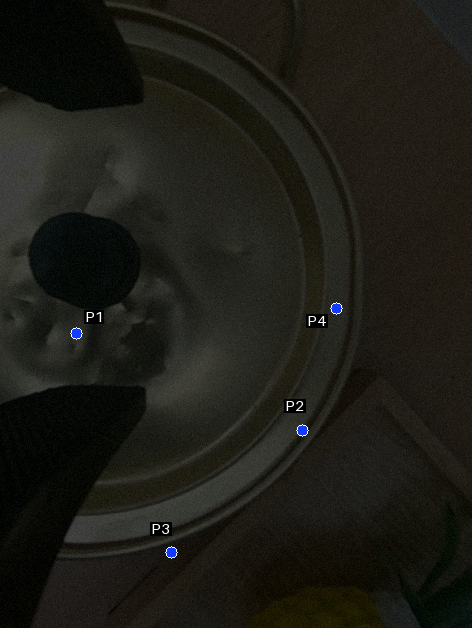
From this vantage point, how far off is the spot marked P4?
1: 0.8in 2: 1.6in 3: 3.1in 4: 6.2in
4
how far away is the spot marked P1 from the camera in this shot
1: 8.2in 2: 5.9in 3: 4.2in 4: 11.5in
2
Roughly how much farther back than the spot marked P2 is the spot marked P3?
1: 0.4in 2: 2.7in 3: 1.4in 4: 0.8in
2
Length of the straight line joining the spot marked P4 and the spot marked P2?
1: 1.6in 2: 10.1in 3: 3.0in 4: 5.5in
1
